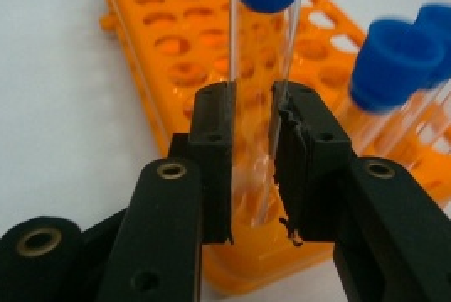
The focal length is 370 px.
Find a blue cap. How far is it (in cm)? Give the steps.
Pixel: (401, 54)
Edge pixels: (359, 55), (422, 82)
Size in pixels = √((422 - 359)² + (82 - 55)²) = 69 px
Actual size ≈ 1.5 cm
Distance from the camera = focal length · actual size / size in pixels = 370 · 1.5 / 69 = 8.0 cm
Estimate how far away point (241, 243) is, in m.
0.101
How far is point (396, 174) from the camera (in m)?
0.071
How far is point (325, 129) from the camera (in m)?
0.078
